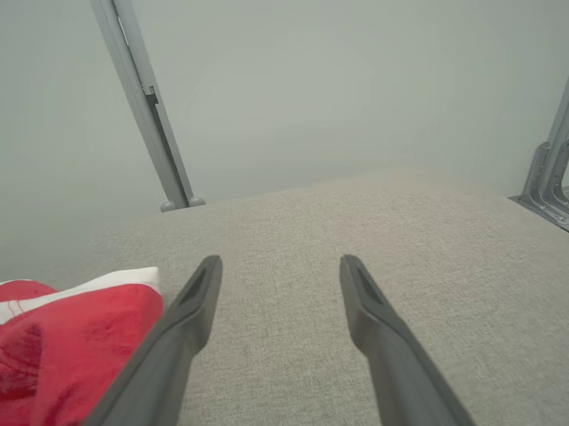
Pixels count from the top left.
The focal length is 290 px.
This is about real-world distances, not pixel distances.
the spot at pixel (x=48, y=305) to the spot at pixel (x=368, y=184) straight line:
377 mm
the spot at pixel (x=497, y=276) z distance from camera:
237 mm
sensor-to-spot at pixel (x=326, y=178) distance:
782 mm
